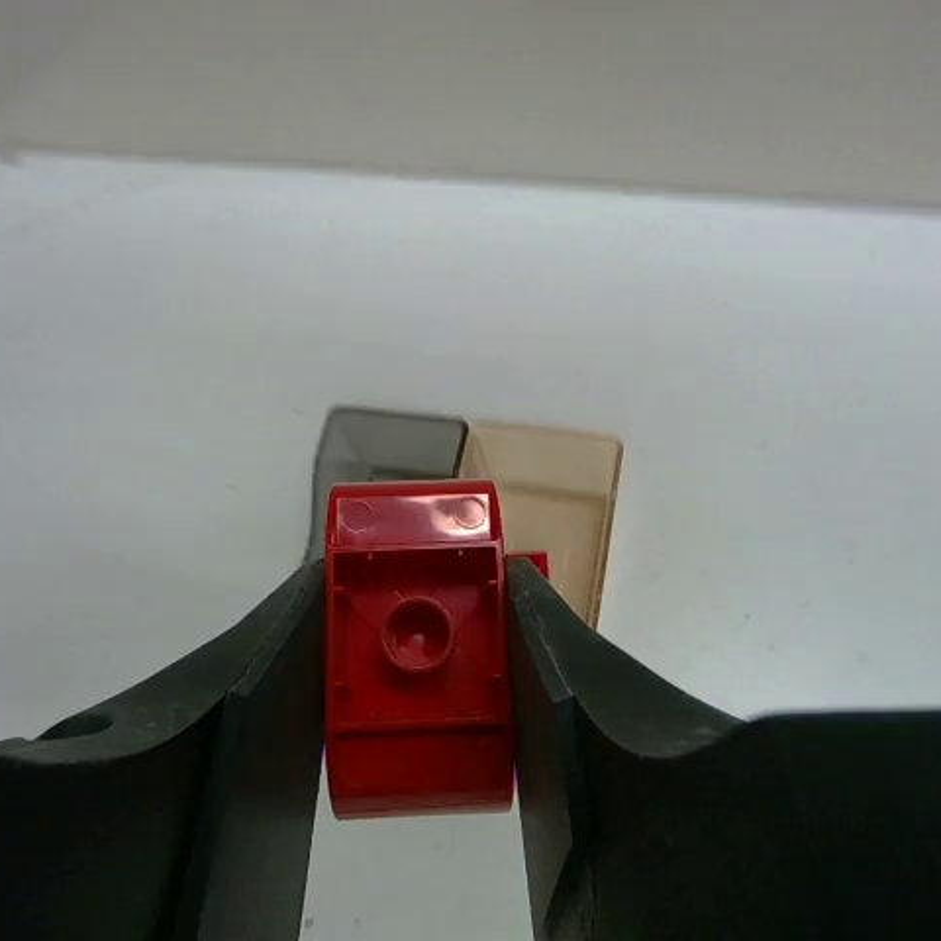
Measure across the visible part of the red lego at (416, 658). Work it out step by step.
True size ≈ 5.9 cm
Edges: (410, 482), (422, 811)
Size in the image = sqrt((422 - 410)^2 + (811 - 482)^2) = 329 px
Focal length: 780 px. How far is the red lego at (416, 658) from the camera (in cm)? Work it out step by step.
Distance from the camera = focal length * true size / size in the image = 780 * 5.9 / 329 = 14.0 cm
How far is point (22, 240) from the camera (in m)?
0.632
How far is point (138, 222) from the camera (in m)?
0.617
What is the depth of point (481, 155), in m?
0.550
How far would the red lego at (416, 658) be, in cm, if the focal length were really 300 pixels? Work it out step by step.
Distance from the camera = focal length * true size / size in the image = 300 * 5.9 / 329 = 5.4 cm
